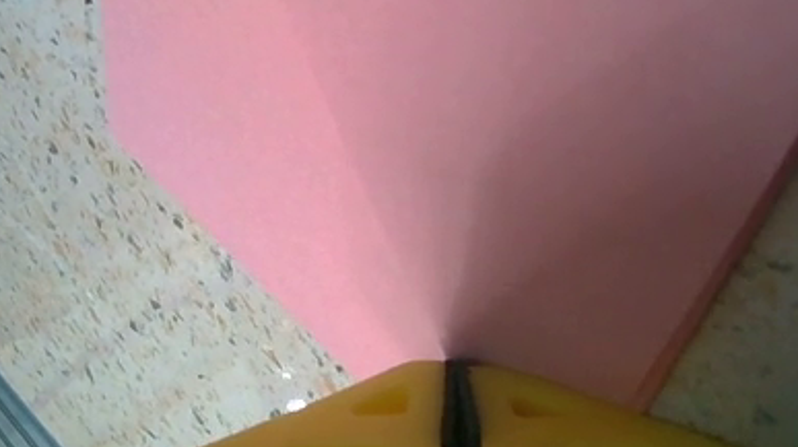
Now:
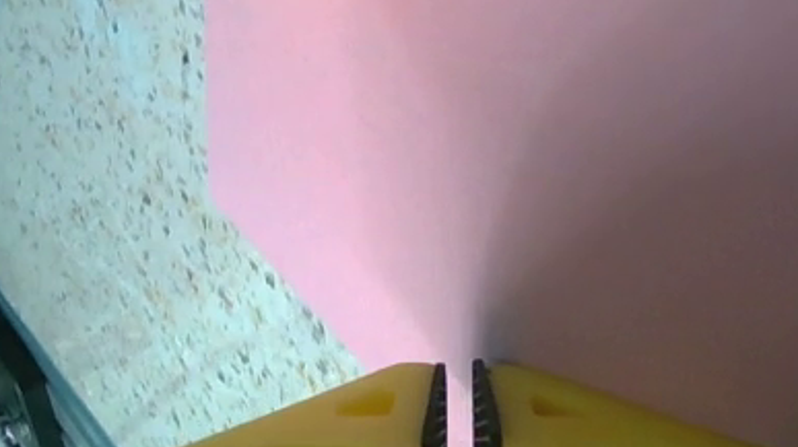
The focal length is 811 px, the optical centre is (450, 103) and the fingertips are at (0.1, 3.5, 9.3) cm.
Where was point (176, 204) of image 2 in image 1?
[83, 152]
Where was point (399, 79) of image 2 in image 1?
[301, 15]
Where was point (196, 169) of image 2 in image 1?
[102, 113]
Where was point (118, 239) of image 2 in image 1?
[25, 193]
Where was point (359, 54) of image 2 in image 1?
out of view
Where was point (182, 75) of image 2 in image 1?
[85, 16]
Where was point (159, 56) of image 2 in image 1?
out of view
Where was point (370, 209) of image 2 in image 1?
[276, 144]
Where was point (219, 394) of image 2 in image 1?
[132, 344]
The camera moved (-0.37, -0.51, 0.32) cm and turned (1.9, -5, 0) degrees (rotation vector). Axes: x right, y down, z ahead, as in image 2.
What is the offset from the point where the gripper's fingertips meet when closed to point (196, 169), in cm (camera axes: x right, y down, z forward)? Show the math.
Same point in image 1: (102, 113)
Lens distortion: small
Corrected for the turn = (102, 113) rotated by (-1.9, 5, 0) degrees = (183, 139)
Parallax in y = 139 − 169 = -30 px
Pixels from centre = 139 − 103 = 36 px
Depth = (focal length × move down − pixels from centre × move ahead) ÷ parallax = (811 × (-0.51) − 36 × 0.32) ÷ (-30) = (-413.61 − 11.52) ÷ (-30) = -425.13 ÷ (-30) = 14.2 cm
Right of the camera = (x − centre x) × depth ÷ focal length = (196 − 450) × 14.2 ÷ 811 = -4.4 cm
Down from the camera = (y − centre y) × depth ÷ focal length = (169 − 103) × 14.2 ÷ 811 = 1.2 cm
Offset = (right, down, depth) − fingertips = (-4.4, 1.2, 14.2) − (0.1, 3.5, 9.3) = (-4.5, -2.3, 4.9) cm
Is that point where the fingertips would close? no
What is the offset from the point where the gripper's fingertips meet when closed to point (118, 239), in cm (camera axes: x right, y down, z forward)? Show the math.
Same point in image 1: (25, 193)
Lens distortion: small
Corrected for the turn = (25, 193) rotated by (-1.9, 5, 0) degrees = (110, 216)
Parallax in y = 216 − 239 = -23 px
Pixels from centre = 216 − 103 = 113 px
Depth = (focal length × move down − pixels from centre × move ahead) ÷ parallax = (811 × (-0.51) − 113 × 0.32) ÷ (-23) = (-413.61 − 36.16) ÷ (-23) = -449.77 ÷ (-23) = 19.6 cm
Right of the camera = (x − centre x) × depth ÷ focal length = (118 − 450) × 19.6 ÷ 811 = -8.0 cm
Down from the camera = (y − centre y) × depth ÷ focal length = (239 − 103) × 19.6 ÷ 811 = 3.3 cm
Offset = (right, down, depth) − fingertips = (-8.0, 3.3, 19.6) − (0.1, 3.5, 9.3) = (-8.1, -0.2, 10.3) cm
Is that point where the fingertips would close? no
